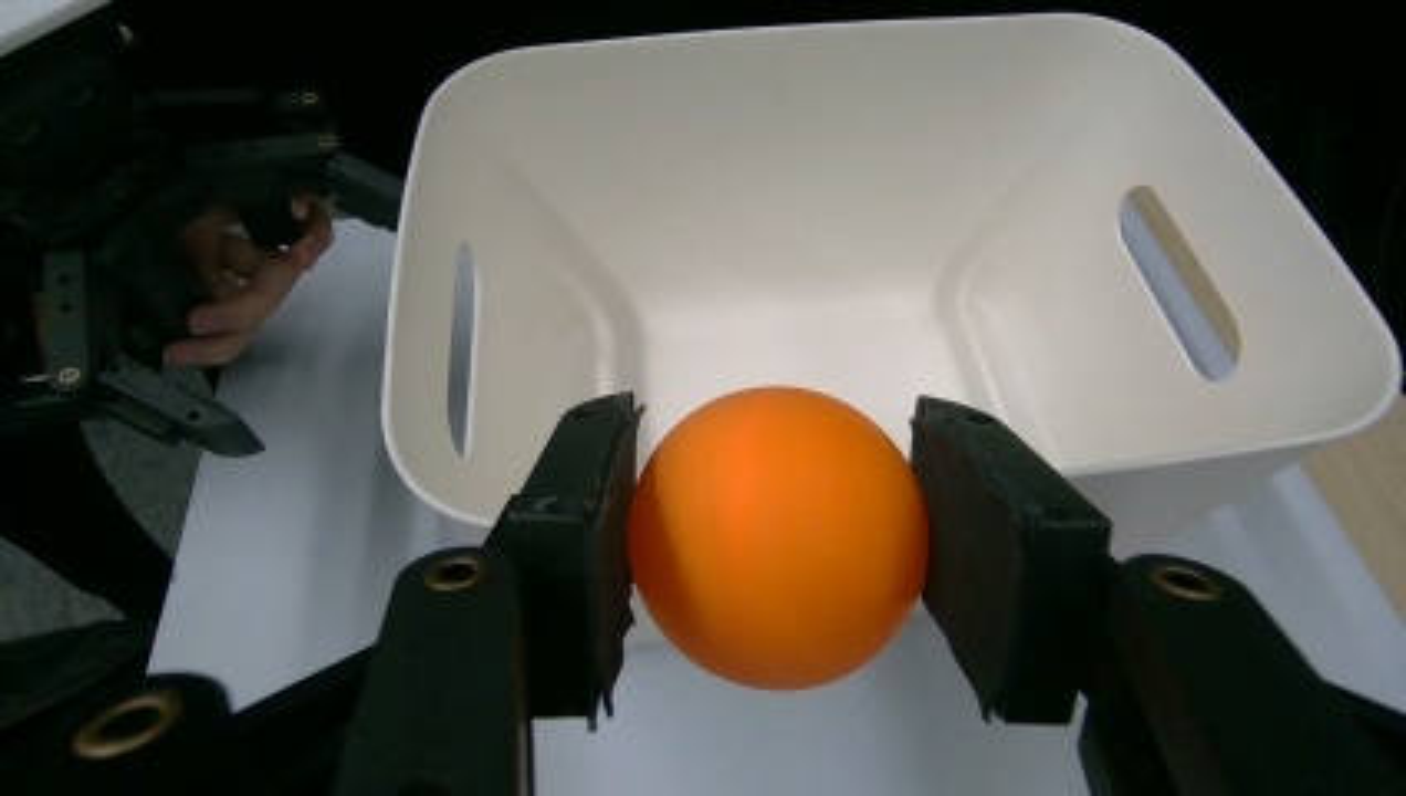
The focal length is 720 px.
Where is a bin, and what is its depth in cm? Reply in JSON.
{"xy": [996, 200], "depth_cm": 33.0}
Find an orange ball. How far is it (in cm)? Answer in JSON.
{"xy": [777, 535], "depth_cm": 8.4}
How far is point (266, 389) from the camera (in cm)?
35.0
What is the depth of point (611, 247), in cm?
33.3
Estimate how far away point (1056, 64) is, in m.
0.272
